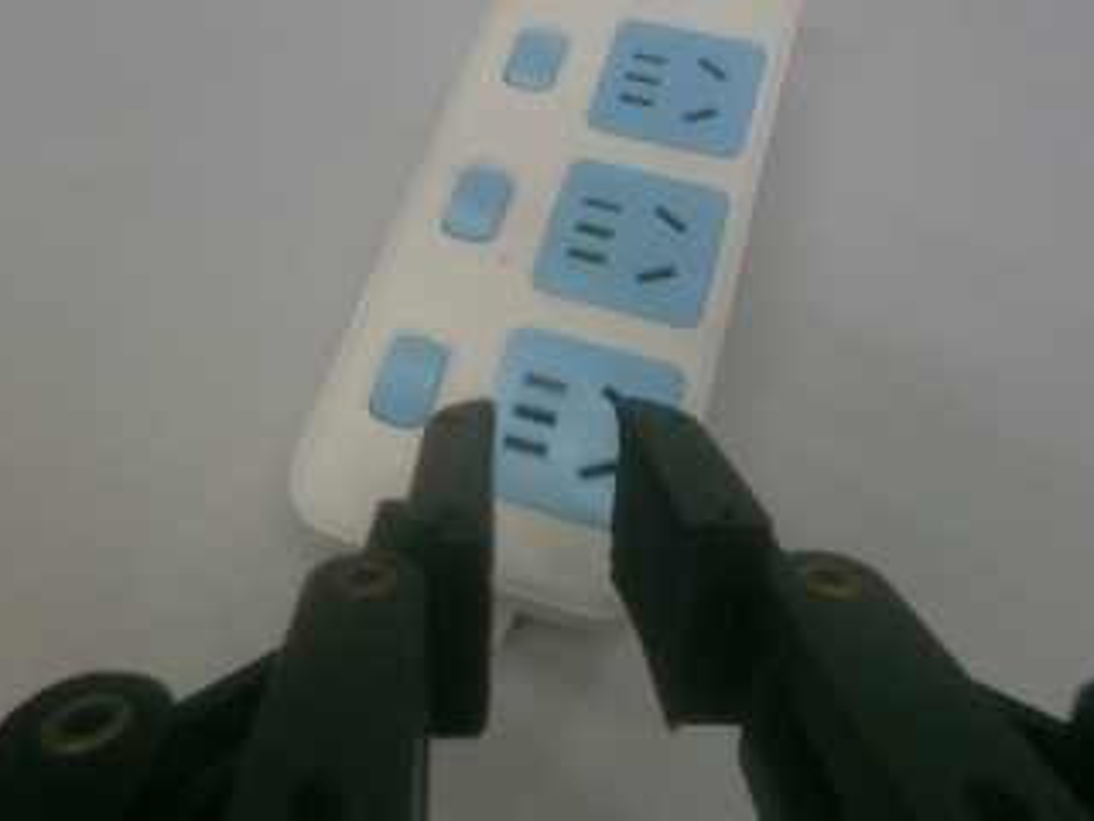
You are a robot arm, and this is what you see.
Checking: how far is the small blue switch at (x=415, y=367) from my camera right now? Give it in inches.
That's 5.6 in.
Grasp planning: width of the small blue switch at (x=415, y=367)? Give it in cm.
Probably around 1.1 cm.
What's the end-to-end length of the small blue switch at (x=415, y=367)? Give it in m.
About 0.018 m, I think.
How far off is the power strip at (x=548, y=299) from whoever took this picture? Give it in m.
Maybe 0.147 m.
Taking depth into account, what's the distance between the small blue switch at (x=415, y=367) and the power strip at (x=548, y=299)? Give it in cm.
About 3.0 cm, straight-line.
